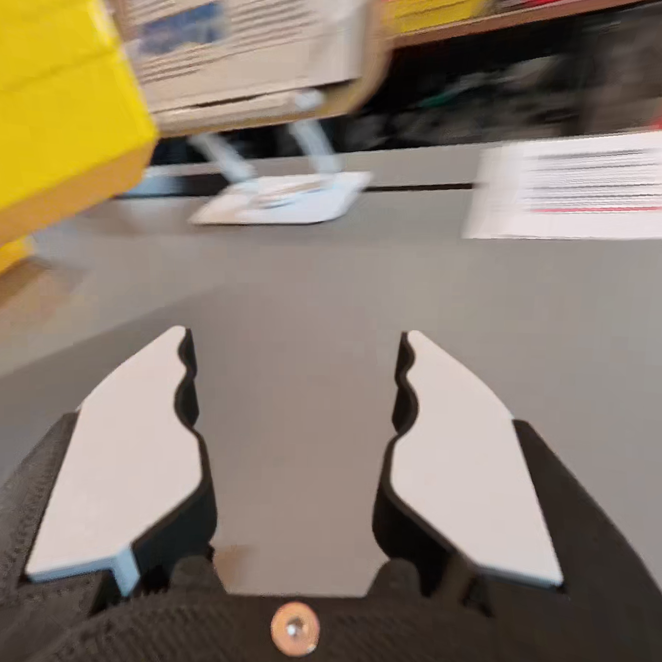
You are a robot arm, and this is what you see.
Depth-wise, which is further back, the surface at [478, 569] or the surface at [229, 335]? the surface at [229, 335]
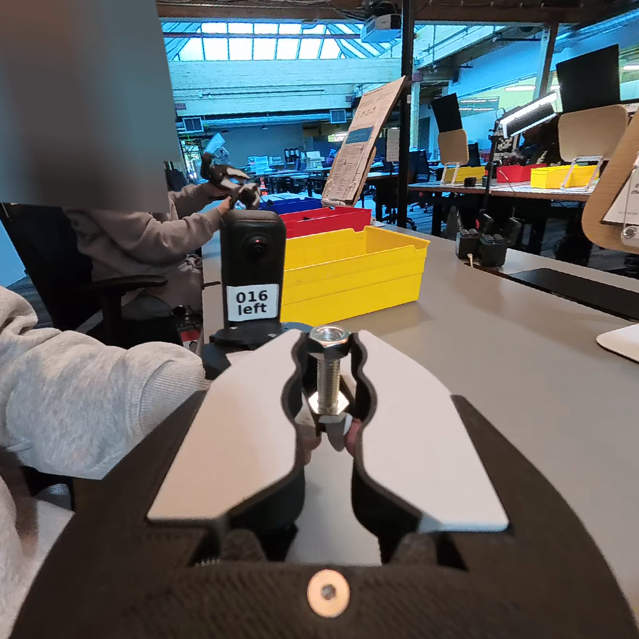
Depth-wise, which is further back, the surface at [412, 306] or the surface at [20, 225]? the surface at [20, 225]
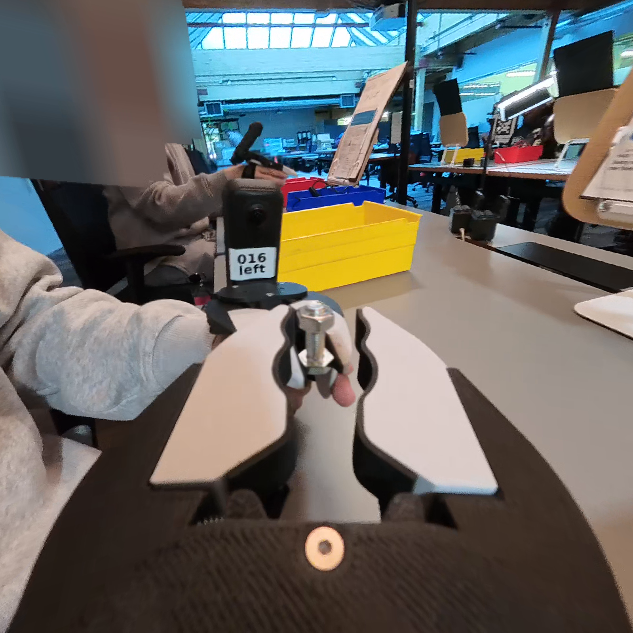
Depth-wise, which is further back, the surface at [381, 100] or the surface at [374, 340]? the surface at [381, 100]
